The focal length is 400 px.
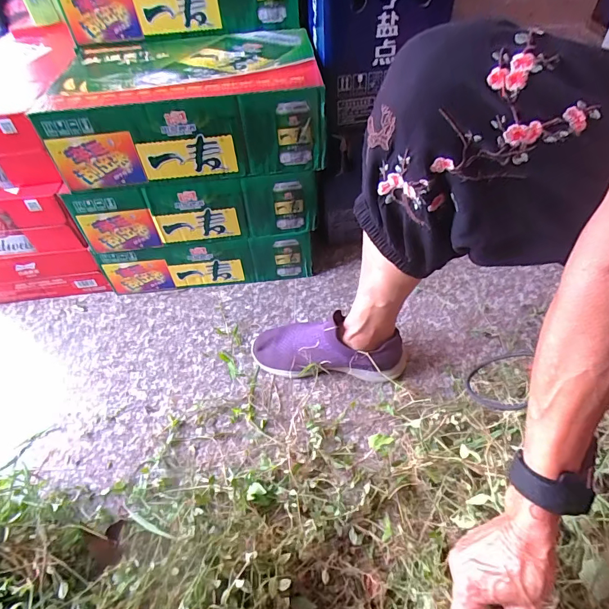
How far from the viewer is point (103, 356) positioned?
0.719 meters

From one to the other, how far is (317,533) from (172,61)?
2.451ft

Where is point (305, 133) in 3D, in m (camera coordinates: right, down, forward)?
(0.001, -0.255, 0.588)

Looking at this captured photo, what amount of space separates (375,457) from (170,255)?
50.4cm

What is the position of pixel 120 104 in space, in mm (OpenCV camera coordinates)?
(-253, -274, 544)

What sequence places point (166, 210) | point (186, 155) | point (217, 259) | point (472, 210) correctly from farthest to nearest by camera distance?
1. point (217, 259)
2. point (166, 210)
3. point (186, 155)
4. point (472, 210)

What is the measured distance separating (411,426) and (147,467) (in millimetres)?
381

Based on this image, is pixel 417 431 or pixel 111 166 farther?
pixel 111 166

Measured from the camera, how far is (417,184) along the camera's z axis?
1.038 ft

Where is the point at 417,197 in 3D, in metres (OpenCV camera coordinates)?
(0.093, -0.088, 0.328)

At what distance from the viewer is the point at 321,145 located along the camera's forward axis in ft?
1.979

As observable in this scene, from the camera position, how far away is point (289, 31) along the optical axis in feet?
2.336

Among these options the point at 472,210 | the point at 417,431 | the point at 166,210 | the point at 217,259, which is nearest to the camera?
the point at 472,210

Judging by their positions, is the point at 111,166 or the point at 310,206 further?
the point at 310,206

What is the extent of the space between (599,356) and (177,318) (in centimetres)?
66.5

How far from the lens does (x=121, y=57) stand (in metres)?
0.684

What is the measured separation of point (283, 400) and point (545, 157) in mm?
481

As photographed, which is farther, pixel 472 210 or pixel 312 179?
pixel 312 179

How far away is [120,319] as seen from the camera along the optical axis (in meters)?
0.773

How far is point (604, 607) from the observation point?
1.287 ft

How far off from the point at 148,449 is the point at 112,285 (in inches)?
14.50

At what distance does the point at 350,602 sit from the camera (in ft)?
1.469

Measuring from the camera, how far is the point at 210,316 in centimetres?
75.8
